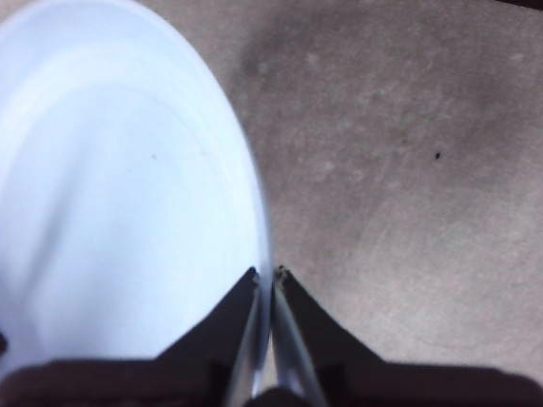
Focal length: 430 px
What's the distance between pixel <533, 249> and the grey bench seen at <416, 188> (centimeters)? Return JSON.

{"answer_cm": 8.1}

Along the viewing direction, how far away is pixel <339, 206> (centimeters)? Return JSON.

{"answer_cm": 32.2}

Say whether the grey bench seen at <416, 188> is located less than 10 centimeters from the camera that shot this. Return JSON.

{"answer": false}

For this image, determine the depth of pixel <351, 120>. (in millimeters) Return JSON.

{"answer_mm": 316}

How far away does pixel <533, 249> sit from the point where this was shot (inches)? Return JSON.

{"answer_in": 10.9}

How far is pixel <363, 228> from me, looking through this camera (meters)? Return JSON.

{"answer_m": 0.317}

